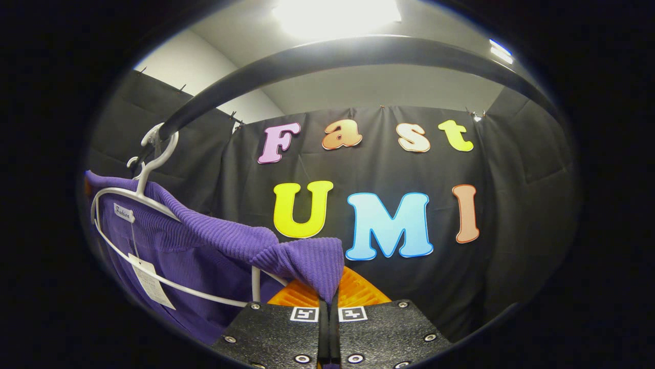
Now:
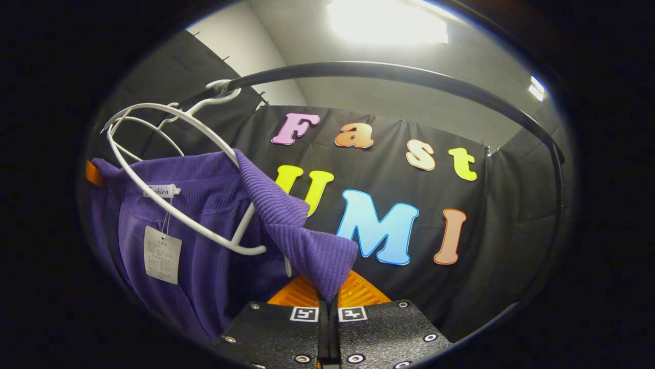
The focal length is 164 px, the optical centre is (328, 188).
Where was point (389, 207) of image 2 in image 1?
[398, 201]
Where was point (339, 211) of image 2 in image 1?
[349, 218]
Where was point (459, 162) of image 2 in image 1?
[452, 135]
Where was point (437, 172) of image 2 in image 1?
[434, 151]
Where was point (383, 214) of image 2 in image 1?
[394, 209]
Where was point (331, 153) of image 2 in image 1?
[322, 159]
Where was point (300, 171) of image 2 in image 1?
[297, 186]
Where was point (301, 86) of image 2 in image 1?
[270, 95]
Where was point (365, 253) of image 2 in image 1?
[387, 253]
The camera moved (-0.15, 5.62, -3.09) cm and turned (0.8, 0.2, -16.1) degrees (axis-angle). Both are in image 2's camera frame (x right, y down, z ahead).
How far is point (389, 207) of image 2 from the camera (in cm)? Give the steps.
Same point in image 1: (398, 201)
Lens distortion: small
Corrected for the turn = (398, 201) rotated by (-0.8, -0.2, 16.1) degrees = (391, 222)
Parallax in y = 222 - 207 = 15 px
Pixels from centre = 222 - 188 = 34 px
Depth = (focal length × move down - pixels from centre × move ahead) / parallax = (164 × 5.62 - 34 × (-3.09)) / 15 = (921.68 - (-105.06)) / 15 = 1026.74 / 15 = 68.4 cm
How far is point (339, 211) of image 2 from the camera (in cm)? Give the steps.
Same point in image 1: (349, 218)
Lens distortion: small
Corrected for the turn = (349, 218) rotated by (-0.8, -0.2, 16.1) degrees = (339, 225)
Parallax in y = 225 - 211 = 14 px
Pixels from centre = 225 - 188 = 37 px
Depth = (focal length × move down - pixels from centre × move ahead) / parallax = (164 × 5.62 - 37 × (-3.09)) / 14 = (921.68 - (-114.33)) / 14 = 1036.01 / 14 = 74.0 cm
